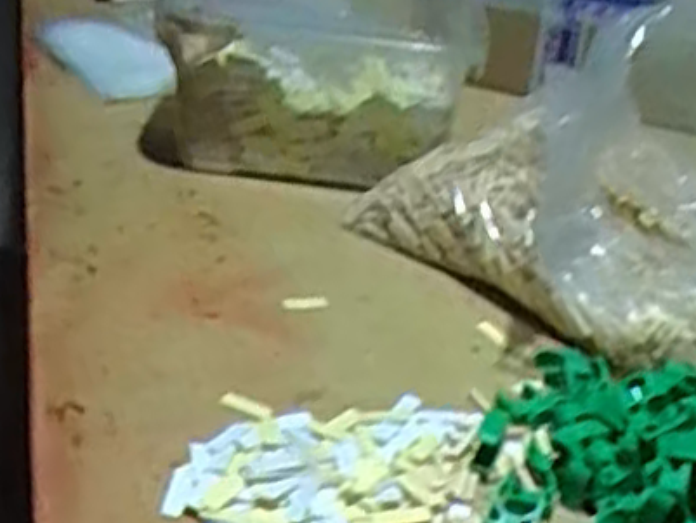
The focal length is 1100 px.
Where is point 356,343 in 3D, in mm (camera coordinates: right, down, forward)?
(5, 47, 637)

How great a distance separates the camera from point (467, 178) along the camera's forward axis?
71.2 centimetres

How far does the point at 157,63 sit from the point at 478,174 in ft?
1.021

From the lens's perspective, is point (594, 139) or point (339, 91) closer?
point (594, 139)

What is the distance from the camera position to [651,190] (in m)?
0.763

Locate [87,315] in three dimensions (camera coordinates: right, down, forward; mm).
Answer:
(-150, 31, 633)

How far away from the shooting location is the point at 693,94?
938mm

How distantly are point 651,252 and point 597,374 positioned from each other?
0.126m

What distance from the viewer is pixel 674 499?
19.13 inches

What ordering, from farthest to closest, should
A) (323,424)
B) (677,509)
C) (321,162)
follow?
(321,162), (323,424), (677,509)

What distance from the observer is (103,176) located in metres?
0.765

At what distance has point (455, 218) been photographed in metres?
0.701

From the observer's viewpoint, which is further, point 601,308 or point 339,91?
point 339,91

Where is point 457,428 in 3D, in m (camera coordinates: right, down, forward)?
(0.057, 0.086, 0.572)

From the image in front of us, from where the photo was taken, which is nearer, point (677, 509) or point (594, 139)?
point (677, 509)

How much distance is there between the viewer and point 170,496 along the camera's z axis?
0.499m

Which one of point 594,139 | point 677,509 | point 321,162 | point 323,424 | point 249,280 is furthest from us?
point 321,162

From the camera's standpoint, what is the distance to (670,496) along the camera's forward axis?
48.5 cm

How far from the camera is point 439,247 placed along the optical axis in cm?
71.4

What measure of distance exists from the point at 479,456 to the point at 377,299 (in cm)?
17.0

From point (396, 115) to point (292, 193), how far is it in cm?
9.3

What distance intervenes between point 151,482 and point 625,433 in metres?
0.229

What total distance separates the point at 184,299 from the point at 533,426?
0.219 meters
